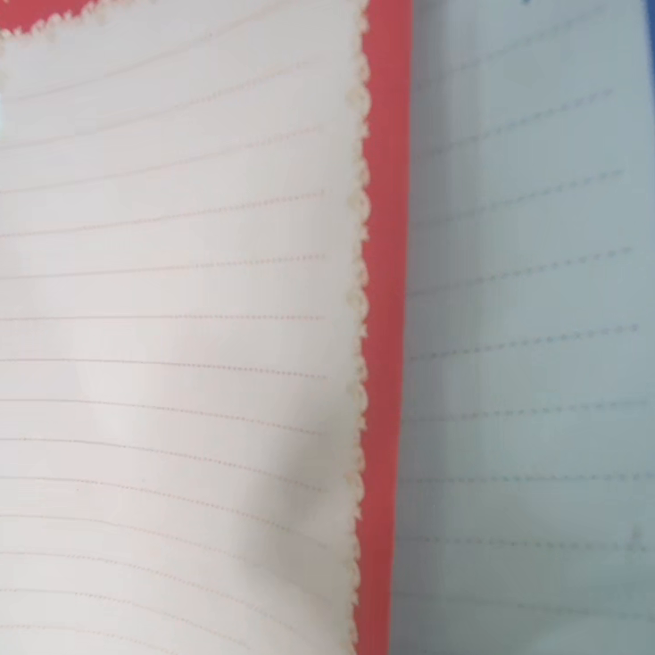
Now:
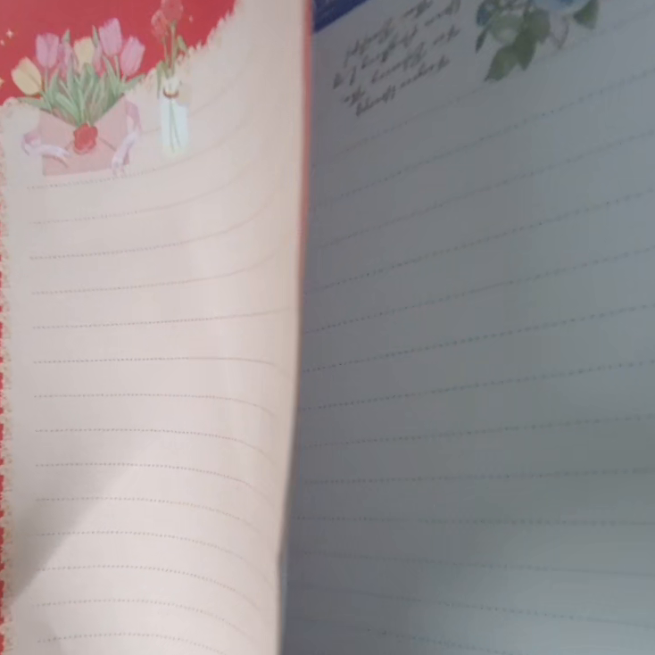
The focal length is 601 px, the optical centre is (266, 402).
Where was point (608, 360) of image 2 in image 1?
[424, 352]
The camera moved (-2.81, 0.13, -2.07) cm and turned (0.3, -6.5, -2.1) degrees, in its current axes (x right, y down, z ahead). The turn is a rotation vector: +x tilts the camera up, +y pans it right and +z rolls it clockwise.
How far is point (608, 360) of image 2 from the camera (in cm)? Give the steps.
Match in image 1: (424, 352)
Lens distortion: small
Corrected for the turn = (424, 352) rotated by (-0.3, 6.5, 2.1) degrees = (501, 361)
Disparity in x = 501 - 608 = -107 px
Pixels from centre = 501 - 266 = 235 px
Depth = (focal length · move right - pixels from centre · move ahead) / disparity = (601 · (-2.81) - 235 · (-2.07)) / (-107) = (-1688.81 - (-486.45)) / (-107) = -1202.36 / (-107) = 11.2 cm
